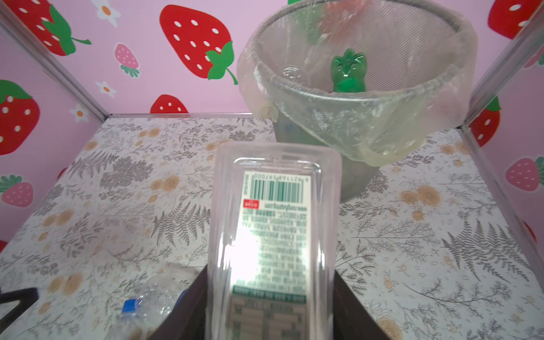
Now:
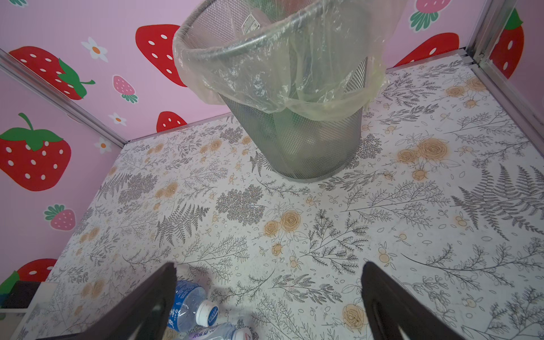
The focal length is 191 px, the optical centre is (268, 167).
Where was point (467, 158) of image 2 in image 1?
[454, 209]
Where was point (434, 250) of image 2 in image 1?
[427, 282]
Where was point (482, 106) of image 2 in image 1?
[466, 167]
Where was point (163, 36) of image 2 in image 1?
[194, 22]
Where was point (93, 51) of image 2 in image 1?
[102, 11]
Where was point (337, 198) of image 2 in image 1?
[348, 224]
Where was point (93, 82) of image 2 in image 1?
[88, 42]
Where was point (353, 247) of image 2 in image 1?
[362, 271]
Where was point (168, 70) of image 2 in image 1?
[187, 56]
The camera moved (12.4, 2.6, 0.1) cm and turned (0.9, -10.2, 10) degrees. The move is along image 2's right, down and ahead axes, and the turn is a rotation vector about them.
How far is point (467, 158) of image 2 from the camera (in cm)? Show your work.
In image 1: (454, 209)
Lens distortion: small
Corrected for the turn = (454, 209) rotated by (-0.9, 10.2, -10) degrees = (542, 178)
Shift in x = 542 − 467 = 75 px
Pixels from centre = 542 − 268 = 274 px
Depth = (focal length × move right − pixels from centre × move ahead) ÷ shift = (191 × 12.4 − 274 × 0.1) ÷ 75 = (2368.4 − 27.4) ÷ 75 = 2341 ÷ 75 = 31.2 cm
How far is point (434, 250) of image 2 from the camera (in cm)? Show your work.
In image 1: (427, 282)
Lens distortion: small, but non-square pixels can throw off triangulation
Estimated depth ≈ 26.9 cm
